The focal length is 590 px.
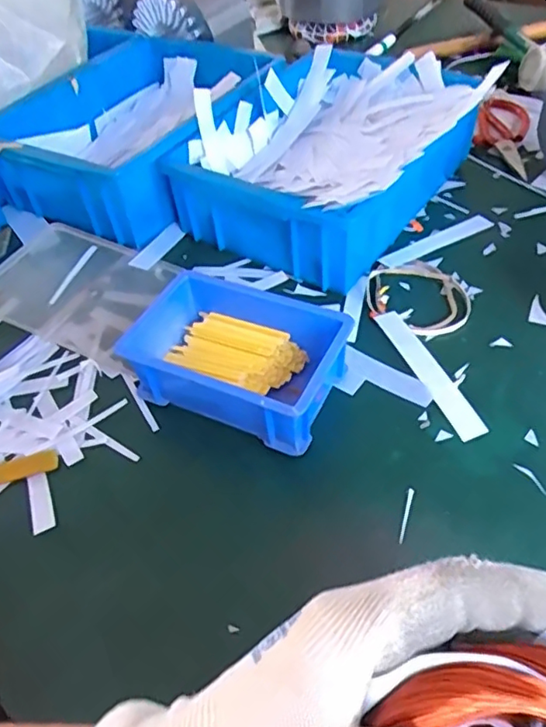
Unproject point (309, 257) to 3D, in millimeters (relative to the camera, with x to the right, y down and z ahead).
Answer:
(30, -90, 497)

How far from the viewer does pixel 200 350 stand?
1.466 feet

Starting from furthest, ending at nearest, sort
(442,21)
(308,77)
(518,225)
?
(442,21) > (308,77) > (518,225)

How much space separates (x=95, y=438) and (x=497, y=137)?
0.536 m

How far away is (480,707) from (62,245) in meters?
0.513

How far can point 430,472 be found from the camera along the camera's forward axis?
0.387 metres

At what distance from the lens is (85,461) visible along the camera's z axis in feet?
1.364

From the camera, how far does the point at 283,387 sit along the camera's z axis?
436 mm

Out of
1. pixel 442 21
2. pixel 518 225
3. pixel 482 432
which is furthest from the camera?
pixel 442 21

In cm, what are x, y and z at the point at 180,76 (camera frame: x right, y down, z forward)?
(-11.1, -34.4, 70.4)

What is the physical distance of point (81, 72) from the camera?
67.1 centimetres

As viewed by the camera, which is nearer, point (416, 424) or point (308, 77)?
point (416, 424)

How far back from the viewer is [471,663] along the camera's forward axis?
17.5 centimetres

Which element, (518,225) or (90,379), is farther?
(518,225)

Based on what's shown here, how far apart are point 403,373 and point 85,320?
0.270 m

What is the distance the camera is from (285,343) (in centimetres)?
44.0

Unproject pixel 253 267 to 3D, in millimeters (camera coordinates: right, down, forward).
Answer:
(-18, -89, 546)

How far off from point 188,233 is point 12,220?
0.194 metres

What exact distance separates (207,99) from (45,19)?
193 millimetres

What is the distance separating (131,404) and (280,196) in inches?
7.89

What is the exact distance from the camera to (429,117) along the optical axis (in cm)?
50.3

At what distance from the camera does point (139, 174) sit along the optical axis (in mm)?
514

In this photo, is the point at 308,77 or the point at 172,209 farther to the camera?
the point at 308,77
